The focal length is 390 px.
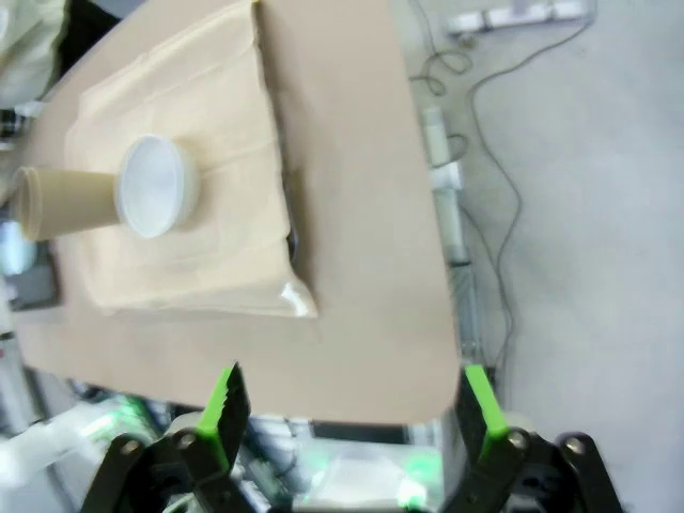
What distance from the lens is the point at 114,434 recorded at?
84.9 centimetres

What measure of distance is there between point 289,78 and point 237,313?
0.261m

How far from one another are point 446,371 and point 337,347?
110 mm

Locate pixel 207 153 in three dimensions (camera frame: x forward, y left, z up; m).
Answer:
(0.398, 0.151, 0.124)

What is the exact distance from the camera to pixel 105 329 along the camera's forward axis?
0.560 meters

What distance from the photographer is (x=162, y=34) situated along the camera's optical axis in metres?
0.418

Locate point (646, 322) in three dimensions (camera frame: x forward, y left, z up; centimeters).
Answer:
(95.6, -95.7, -18.0)

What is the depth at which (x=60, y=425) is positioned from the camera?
0.746m

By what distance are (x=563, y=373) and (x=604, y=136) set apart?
0.761 meters

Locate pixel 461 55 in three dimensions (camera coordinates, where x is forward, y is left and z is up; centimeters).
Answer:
(106.8, -37.1, 66.9)

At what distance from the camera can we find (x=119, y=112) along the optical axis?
449 millimetres

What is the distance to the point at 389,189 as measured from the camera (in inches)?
13.19

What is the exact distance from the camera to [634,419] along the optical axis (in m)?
0.988

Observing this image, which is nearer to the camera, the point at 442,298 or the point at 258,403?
the point at 442,298

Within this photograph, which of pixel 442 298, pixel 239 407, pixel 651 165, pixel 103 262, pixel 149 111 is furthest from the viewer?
pixel 651 165

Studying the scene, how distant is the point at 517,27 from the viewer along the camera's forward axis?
980 millimetres

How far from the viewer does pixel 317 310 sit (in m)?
0.379

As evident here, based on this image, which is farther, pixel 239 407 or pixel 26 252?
pixel 26 252

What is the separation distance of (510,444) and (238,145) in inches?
14.60

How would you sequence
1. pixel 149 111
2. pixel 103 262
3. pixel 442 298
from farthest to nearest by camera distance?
pixel 103 262, pixel 149 111, pixel 442 298

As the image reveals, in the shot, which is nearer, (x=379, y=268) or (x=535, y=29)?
(x=379, y=268)

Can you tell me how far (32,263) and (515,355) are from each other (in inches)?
53.91

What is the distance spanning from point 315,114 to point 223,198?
5.21 inches
